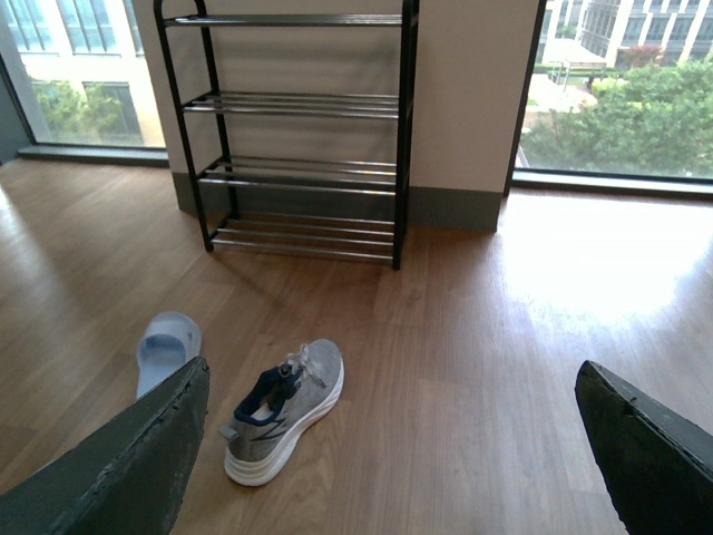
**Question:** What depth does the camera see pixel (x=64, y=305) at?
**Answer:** Its depth is about 960 millimetres.

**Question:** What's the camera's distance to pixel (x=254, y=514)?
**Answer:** Close to 593 millimetres.

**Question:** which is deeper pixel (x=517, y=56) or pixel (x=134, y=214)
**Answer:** Pixel (x=134, y=214) is more distant.

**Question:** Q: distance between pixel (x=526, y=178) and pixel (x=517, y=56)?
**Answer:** It comes to 608 millimetres.

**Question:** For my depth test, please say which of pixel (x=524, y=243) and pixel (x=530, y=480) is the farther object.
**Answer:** Pixel (x=524, y=243), by depth.

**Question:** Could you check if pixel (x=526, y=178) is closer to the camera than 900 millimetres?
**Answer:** Nope

